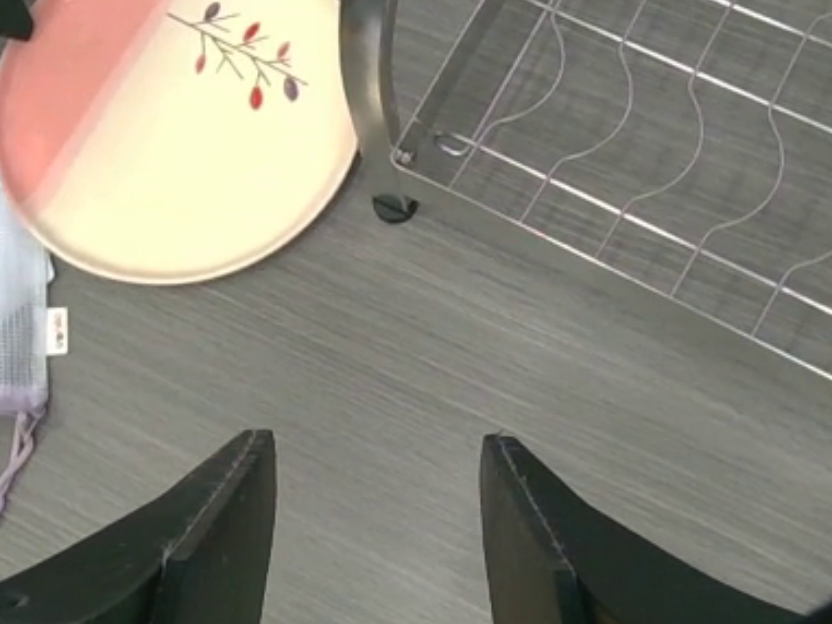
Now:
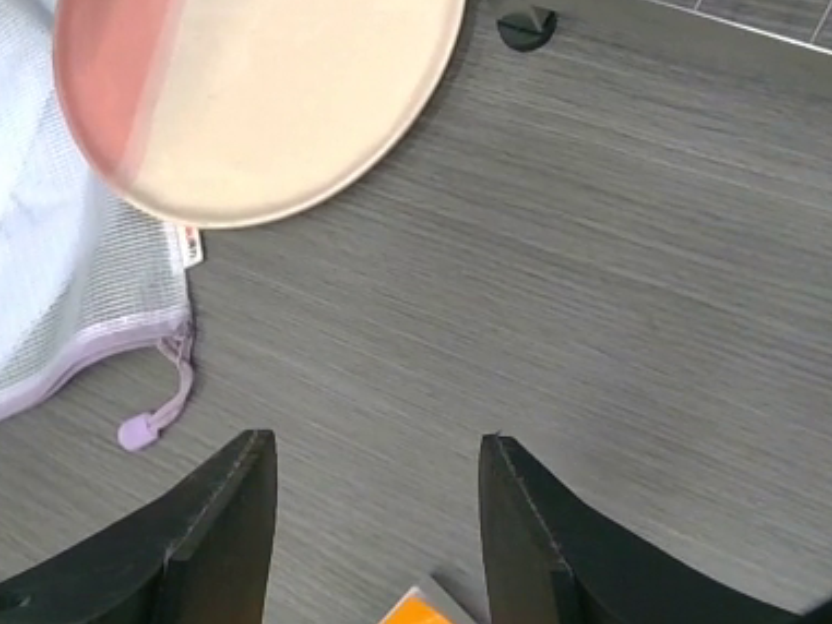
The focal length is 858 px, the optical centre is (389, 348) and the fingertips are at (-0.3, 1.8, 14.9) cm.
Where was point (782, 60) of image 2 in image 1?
[576, 266]
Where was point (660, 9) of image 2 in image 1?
[495, 217]
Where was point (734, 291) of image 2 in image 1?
[532, 424]
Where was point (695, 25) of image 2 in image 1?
[518, 231]
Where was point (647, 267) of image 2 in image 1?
[471, 400]
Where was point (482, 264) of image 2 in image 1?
[343, 385]
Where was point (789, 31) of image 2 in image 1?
[582, 243]
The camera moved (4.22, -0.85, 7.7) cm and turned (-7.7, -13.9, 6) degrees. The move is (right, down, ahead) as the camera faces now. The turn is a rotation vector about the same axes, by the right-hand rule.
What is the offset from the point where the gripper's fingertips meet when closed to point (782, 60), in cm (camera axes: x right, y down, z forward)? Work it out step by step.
In image 1: (576, 266)
Lens distortion: too large to triangulate
Depth by eye ≈ 26.6 cm
Right of the camera = (x - centre x) × depth / focal length = (782 - 389) × 26.6 / 858 = 12.2 cm
Down from the camera = (y - centre y) × depth / focal length = (60 - 348) × 26.6 / 858 = -8.9 cm
Offset = (right, down, depth) - fingertips = (12.2, -8.9, 26.6) - (-0.3, 1.8, 14.9) = (12.5, -10.7, 11.7) cm
Between the fingers? no
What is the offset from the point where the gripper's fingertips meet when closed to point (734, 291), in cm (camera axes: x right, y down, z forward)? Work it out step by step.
In image 1: (532, 424)
Lens distortion: small, but the parallax is too slight for a reliable depth
Depth by eye ≈ 31.5 cm
Right of the camera = (x - centre x) × depth / focal length = (734 - 389) × 31.5 / 858 = 12.7 cm
Down from the camera = (y - centre y) × depth / focal length = (291 - 348) × 31.5 / 858 = -2.1 cm
Offset = (right, down, depth) - fingertips = (12.7, -2.1, 31.5) - (-0.3, 1.8, 14.9) = (13.0, -3.9, 16.6) cm
Between the fingers? no
